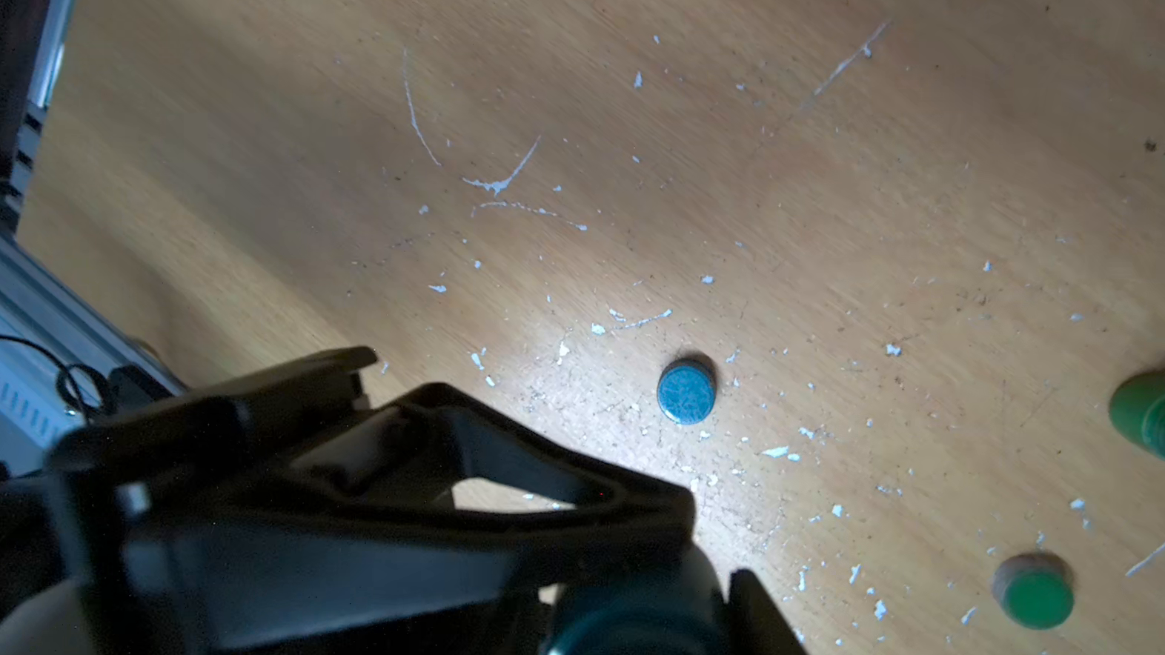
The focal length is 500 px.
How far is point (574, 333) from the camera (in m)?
0.298
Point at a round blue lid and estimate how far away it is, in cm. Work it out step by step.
Pixel: (687, 383)
Edge pixels: (682, 360), (690, 424)
Size in the image = sqrt((690 - 682)^2 + (424 - 360)^2) = 64 px
Actual size ≈ 3.4 cm
Distance = focal length * actual size / size in the image = 500 * 3.4 / 64 = 26.6 cm
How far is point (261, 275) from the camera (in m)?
0.339
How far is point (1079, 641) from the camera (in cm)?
26.8
